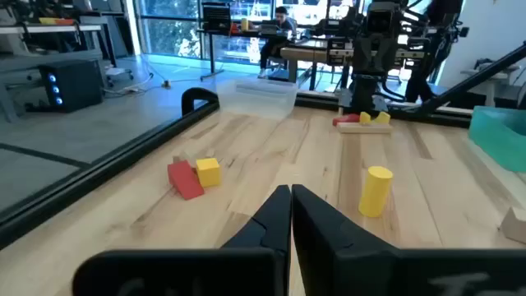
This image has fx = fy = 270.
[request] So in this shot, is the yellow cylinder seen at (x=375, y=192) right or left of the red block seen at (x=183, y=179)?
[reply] Right
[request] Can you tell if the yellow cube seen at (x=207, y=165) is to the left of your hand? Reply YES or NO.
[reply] YES
